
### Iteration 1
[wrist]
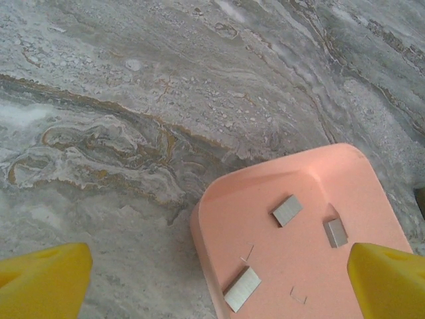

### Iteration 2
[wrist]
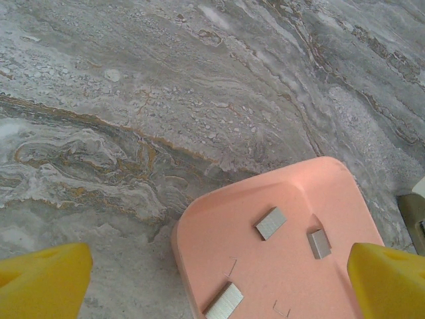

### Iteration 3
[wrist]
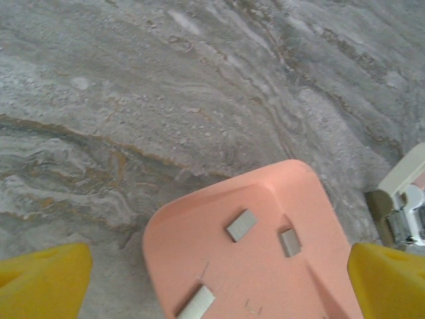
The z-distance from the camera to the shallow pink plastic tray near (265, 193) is 21.6 cm.
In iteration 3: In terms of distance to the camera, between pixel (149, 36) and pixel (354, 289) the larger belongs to pixel (149, 36).
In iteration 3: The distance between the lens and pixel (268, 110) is 25.0 cm.
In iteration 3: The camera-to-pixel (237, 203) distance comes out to 20.2 cm.
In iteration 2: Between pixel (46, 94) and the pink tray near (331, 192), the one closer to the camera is pixel (46, 94).
